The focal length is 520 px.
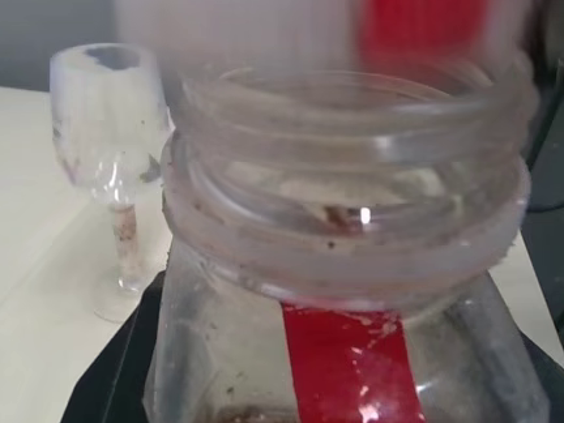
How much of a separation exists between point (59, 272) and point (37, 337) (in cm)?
6.7

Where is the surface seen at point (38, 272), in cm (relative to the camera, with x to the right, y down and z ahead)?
(-18.8, 4.7, 39.8)

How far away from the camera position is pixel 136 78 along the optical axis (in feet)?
0.93

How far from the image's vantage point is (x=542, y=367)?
6.7cm

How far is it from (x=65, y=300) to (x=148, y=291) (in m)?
0.33

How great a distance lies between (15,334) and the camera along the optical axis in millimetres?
346

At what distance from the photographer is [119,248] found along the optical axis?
362mm

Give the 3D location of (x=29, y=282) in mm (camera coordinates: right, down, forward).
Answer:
(-191, 54, 388)

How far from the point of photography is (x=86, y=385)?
0.07 metres

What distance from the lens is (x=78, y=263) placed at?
16.04 inches

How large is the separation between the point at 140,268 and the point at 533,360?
34.5 cm

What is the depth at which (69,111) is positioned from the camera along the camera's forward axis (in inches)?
11.02

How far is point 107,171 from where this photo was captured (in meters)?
0.30

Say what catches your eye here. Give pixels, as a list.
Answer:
- wine glass [112, 158]
